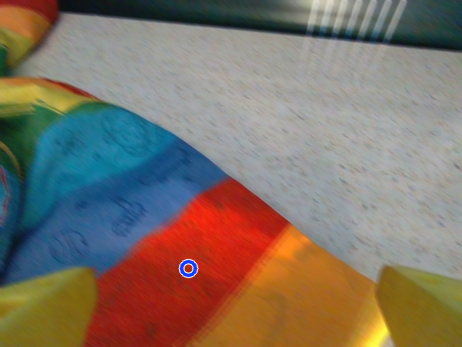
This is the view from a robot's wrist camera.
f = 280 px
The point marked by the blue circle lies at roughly 15.4 centimeters from the camera.
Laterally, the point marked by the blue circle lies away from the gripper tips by 2.5 centimeters left.
